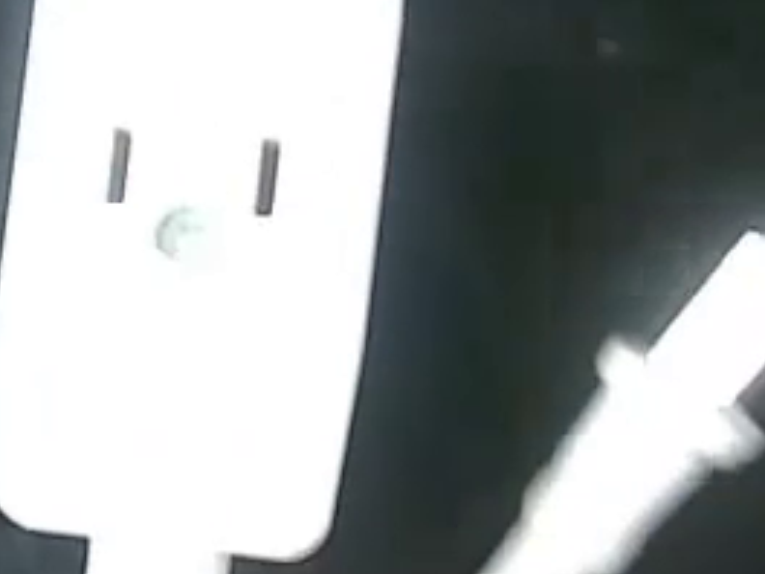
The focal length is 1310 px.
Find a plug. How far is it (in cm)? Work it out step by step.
Location: (210, 73)
Edge pixels: (1, 258), (366, 303)
Span in the image = √((366 - 1)² + (303 - 258)²) = 368 px
Physical span ≈ 3.0 cm
Depth = focal length × physical span / span in the image = 1310 × 3.0 / 368 = 10.7 cm
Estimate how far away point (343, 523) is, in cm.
14.7
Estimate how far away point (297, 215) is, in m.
0.109
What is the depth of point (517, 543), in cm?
14.4
